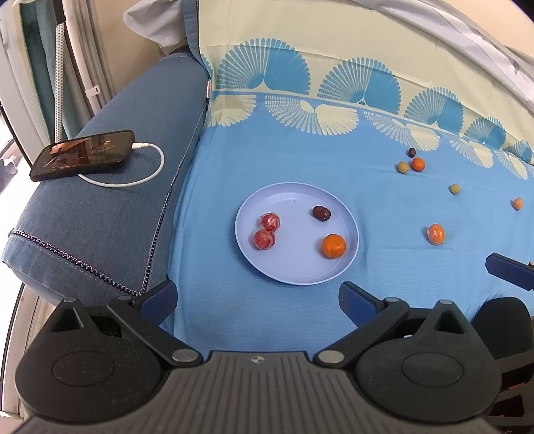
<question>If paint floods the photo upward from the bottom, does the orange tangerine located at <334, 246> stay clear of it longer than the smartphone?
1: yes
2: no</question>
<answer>2</answer>
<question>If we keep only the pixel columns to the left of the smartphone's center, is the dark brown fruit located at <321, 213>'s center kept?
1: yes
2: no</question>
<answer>2</answer>
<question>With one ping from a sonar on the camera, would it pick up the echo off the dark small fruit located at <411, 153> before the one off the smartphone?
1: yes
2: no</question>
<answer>2</answer>
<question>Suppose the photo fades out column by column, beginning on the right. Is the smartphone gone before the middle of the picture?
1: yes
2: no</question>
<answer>2</answer>
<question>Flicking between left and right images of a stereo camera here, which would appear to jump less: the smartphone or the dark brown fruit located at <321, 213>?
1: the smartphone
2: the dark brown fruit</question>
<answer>2</answer>
